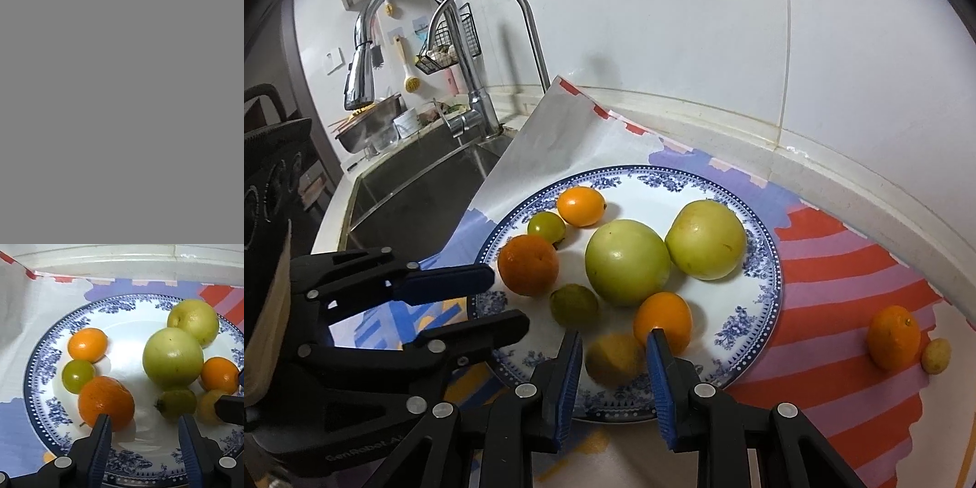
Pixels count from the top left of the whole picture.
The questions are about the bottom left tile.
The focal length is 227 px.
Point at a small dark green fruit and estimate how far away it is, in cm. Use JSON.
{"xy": [177, 403], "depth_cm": 15.6}
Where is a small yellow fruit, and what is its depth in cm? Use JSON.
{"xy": [209, 405], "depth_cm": 16.1}
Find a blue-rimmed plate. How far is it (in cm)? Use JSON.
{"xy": [137, 462], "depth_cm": 14.1}
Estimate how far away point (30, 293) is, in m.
0.26
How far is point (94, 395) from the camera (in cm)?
14.6
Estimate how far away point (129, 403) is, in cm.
15.3
